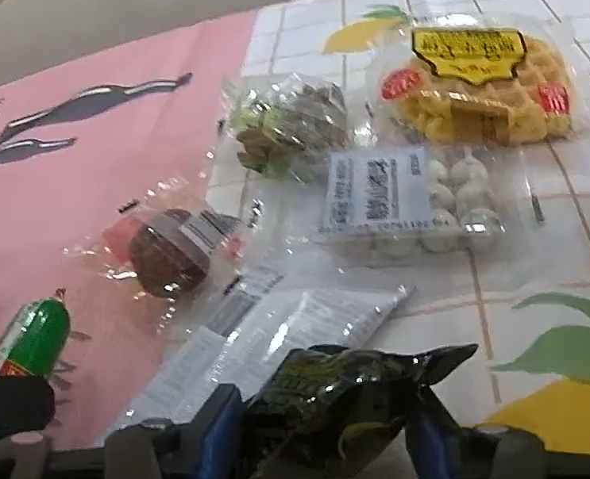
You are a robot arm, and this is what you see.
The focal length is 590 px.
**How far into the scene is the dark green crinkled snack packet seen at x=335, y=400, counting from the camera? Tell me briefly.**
Looks like 123 mm.

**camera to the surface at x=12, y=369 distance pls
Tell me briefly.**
That's 184 mm.

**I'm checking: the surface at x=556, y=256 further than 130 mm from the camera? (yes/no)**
yes

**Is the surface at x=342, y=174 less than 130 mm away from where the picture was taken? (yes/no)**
no

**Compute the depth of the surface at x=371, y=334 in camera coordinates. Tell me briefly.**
207 mm or so.

